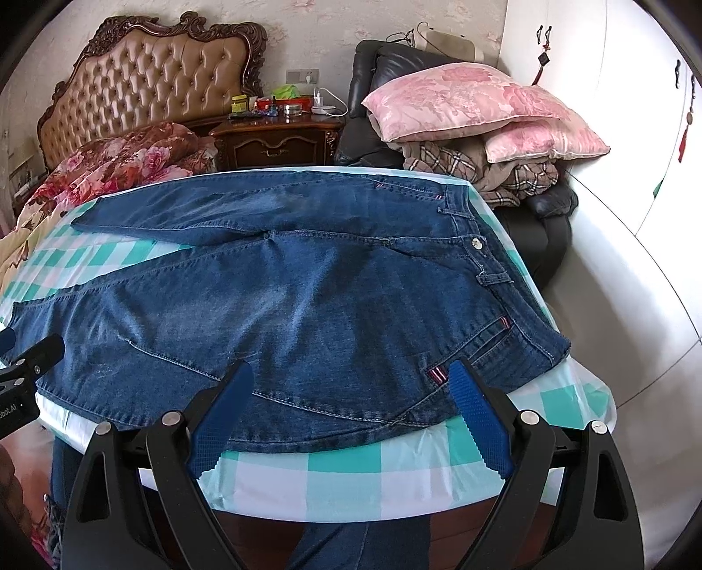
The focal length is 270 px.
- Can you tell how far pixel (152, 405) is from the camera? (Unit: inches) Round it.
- 7 inches
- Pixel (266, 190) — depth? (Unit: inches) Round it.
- 17 inches
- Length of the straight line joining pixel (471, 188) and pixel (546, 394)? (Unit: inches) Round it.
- 17 inches
